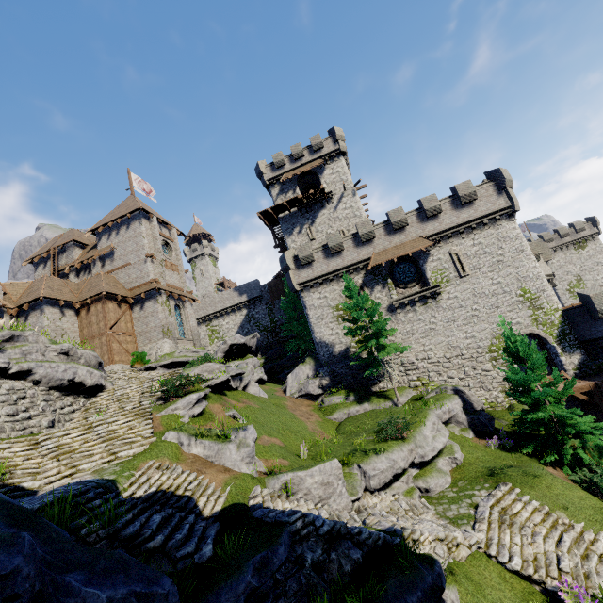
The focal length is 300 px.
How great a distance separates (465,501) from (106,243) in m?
36.8

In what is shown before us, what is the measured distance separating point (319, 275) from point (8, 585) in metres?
26.0

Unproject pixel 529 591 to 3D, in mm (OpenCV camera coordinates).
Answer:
(7069, 8964, 9328)

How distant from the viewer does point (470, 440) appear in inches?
693

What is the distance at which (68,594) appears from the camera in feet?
15.1

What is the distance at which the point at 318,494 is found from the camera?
11.4 metres

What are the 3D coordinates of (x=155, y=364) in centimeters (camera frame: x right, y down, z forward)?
(-1242, 534, 2572)

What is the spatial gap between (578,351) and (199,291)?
68922mm

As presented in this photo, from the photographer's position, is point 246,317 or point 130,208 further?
point 246,317

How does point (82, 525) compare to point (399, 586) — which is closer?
point (82, 525)

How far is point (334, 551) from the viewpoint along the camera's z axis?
7.72m

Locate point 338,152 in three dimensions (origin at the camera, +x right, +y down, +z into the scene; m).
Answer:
(4.49, -18.02, 36.38)

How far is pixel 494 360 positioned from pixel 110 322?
107 feet

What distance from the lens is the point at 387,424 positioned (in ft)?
54.7

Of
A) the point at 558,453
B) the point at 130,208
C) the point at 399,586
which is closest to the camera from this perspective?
the point at 399,586

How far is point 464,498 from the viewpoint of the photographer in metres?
13.2

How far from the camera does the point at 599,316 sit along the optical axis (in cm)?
2148

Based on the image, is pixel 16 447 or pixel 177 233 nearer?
pixel 16 447

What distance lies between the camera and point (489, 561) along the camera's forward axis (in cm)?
1005

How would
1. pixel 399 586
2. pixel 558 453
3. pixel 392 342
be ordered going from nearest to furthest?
pixel 399 586 < pixel 558 453 < pixel 392 342

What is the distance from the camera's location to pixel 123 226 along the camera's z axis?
1256 inches

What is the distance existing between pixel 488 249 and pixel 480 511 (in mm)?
20656

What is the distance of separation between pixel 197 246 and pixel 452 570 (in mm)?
76402
